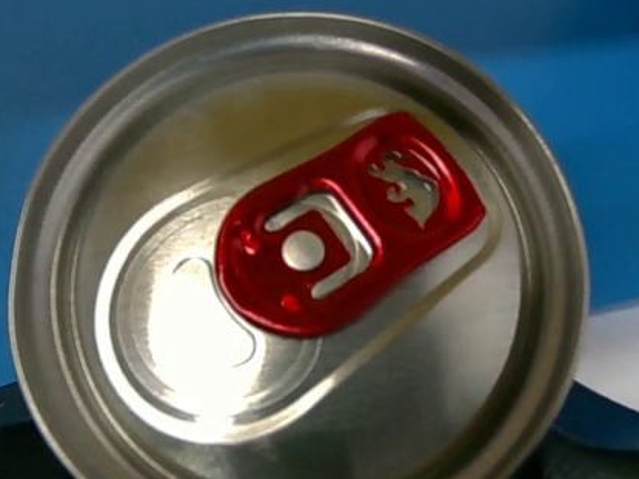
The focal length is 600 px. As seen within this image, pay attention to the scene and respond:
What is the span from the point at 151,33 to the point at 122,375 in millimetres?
207

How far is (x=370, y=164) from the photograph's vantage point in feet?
0.263

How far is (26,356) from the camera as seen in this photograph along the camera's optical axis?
0.237 ft

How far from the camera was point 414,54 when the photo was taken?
8.4 centimetres

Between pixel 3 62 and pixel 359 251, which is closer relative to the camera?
pixel 359 251

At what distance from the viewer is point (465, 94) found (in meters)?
0.083

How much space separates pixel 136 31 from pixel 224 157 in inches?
7.58

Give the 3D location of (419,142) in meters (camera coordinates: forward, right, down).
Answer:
(0.081, 0.014, -0.013)

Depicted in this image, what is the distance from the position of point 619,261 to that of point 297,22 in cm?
18.4

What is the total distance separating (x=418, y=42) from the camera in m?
0.084

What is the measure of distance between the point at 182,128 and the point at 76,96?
17.3cm

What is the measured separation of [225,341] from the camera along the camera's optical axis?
75mm

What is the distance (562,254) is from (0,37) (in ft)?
0.800

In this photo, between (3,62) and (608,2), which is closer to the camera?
(3,62)

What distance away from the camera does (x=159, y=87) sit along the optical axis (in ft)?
0.271

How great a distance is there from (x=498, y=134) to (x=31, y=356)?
0.216 ft

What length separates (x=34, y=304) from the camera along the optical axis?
0.075m

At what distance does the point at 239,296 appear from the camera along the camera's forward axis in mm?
74

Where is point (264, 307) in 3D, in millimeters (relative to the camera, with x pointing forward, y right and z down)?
(74, -7, 8)

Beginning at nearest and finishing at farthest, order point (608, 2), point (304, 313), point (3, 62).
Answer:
1. point (304, 313)
2. point (3, 62)
3. point (608, 2)

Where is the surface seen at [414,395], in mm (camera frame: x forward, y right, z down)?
(74, 12, 19)

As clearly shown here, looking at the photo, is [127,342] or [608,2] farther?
[608,2]

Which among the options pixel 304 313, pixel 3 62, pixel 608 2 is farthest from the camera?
pixel 608 2
